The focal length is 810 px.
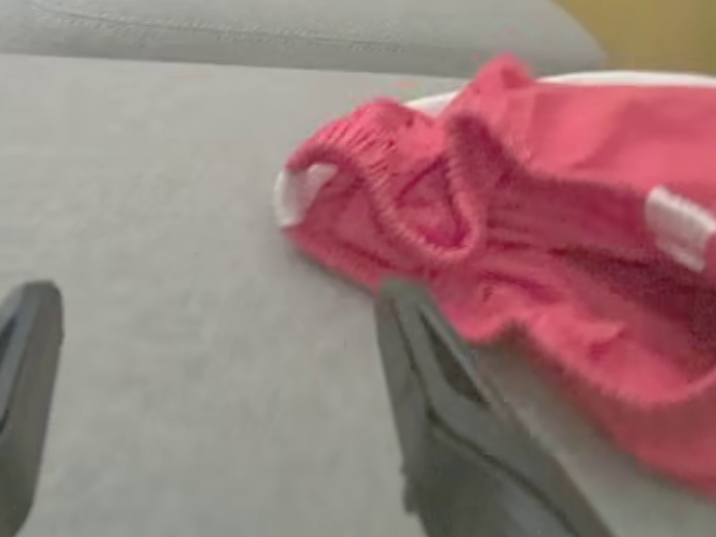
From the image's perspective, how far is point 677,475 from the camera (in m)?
0.23

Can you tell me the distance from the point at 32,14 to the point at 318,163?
14.56 inches

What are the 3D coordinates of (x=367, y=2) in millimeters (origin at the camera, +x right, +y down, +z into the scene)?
(7, -209, 636)

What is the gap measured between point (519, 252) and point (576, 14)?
0.66 m

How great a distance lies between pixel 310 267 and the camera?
26.1 cm

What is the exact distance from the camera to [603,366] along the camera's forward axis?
237mm

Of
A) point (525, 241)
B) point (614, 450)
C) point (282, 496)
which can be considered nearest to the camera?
point (282, 496)

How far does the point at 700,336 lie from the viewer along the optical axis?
0.26 meters

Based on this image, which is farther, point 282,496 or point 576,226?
point 576,226

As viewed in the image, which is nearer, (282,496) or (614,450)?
(282,496)

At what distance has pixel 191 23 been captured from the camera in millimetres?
550

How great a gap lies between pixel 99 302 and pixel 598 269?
0.511 ft

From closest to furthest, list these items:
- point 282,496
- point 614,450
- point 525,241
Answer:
point 282,496 → point 614,450 → point 525,241

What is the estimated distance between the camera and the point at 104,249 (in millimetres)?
238

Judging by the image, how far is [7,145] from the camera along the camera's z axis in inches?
10.68

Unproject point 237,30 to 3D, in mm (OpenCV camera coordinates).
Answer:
(-85, -171, 567)

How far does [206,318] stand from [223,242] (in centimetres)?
3.8

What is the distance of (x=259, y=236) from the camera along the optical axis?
0.27 meters

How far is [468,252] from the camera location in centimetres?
24.6

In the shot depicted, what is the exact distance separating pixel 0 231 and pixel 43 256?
1.7cm

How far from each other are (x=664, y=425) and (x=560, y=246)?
0.227 feet

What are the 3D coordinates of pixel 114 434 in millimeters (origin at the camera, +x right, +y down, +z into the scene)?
(-58, 40, 187)
